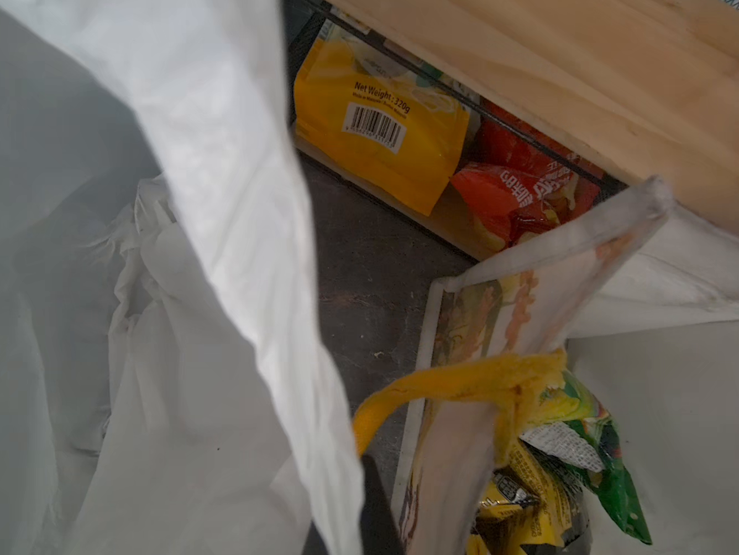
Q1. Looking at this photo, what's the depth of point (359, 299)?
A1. About 33.5 centimeters.

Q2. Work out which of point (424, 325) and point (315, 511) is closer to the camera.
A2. Point (315, 511).

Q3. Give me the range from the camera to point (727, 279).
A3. About 14.5 centimeters.

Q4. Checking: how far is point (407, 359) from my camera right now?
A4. About 33.0 centimeters.

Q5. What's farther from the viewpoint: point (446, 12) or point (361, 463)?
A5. Point (446, 12).

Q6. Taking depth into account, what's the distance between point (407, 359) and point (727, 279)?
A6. About 22.1 centimeters.

